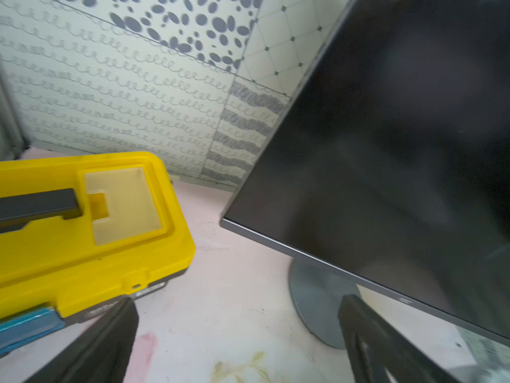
how far forward must the claw go to be level with the yellow toolbox at (36, 232)
[1] 7.0 cm [2] 10.4 cm
Answer: [2]
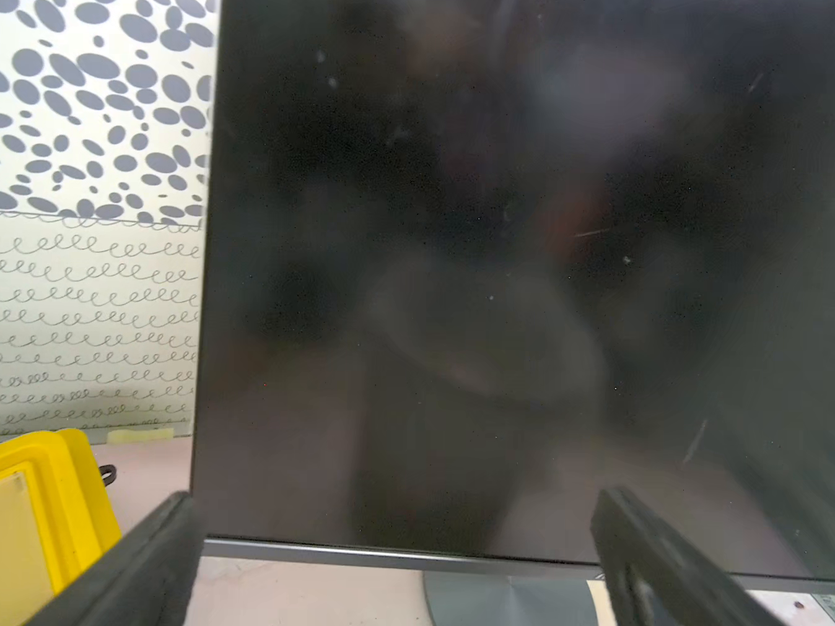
how far forward must the claw go to be level with the monitor at (519, 238)
[1] 10.2 cm [2] 14.5 cm
Answer: [1]
